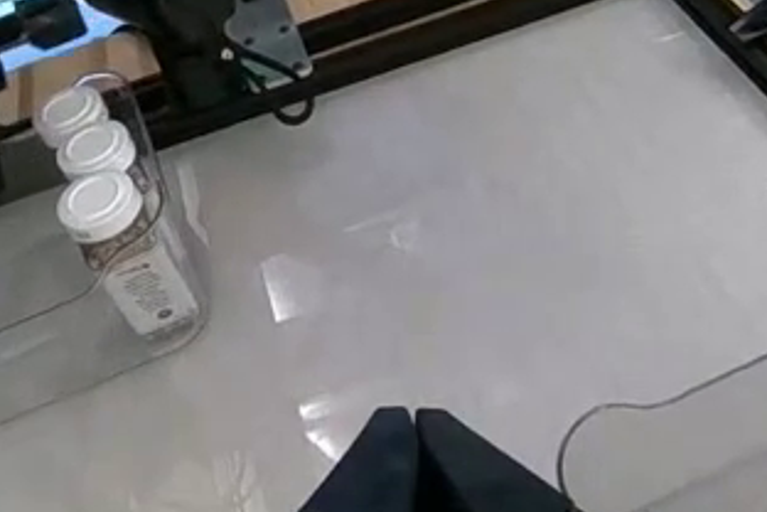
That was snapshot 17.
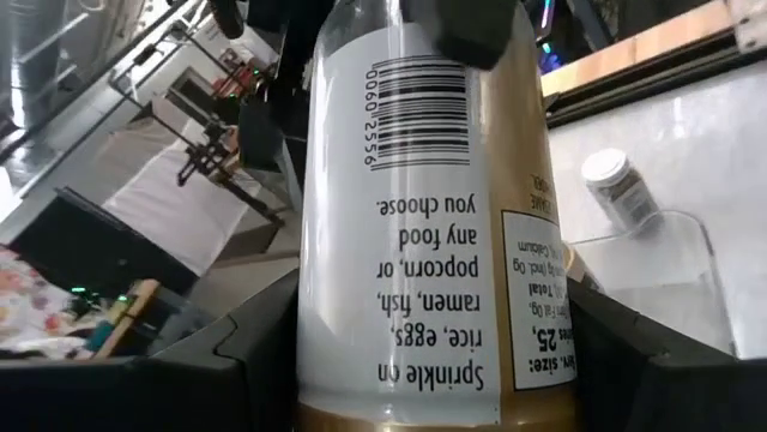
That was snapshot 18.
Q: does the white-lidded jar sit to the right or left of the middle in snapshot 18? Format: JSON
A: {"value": "right"}
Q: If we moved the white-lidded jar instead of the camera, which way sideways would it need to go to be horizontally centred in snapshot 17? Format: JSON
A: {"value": "right"}
